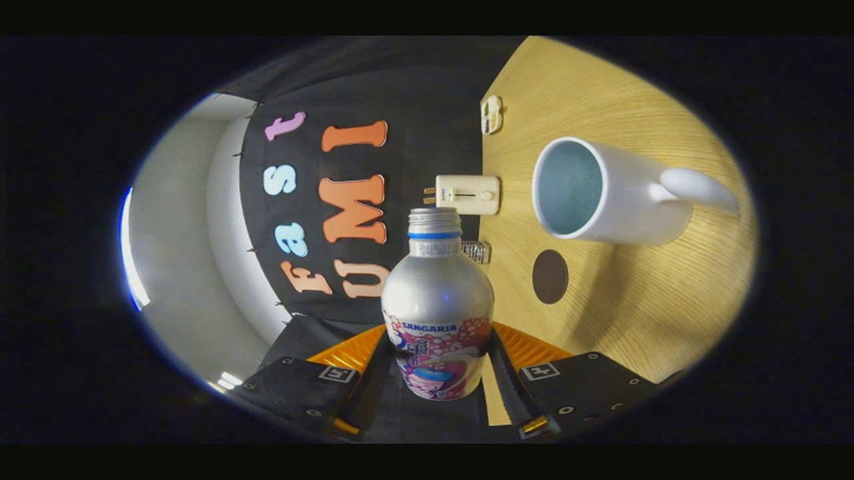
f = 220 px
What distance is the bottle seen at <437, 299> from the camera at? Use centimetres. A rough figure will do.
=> 10 centimetres
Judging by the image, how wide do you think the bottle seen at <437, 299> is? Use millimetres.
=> 57 millimetres
